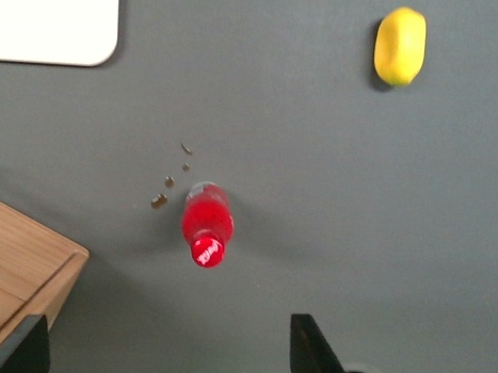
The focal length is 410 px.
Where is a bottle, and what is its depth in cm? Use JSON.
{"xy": [208, 219], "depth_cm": 37.9}
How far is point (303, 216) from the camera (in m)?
0.521
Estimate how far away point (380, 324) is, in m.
0.545
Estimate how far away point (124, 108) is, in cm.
50.0
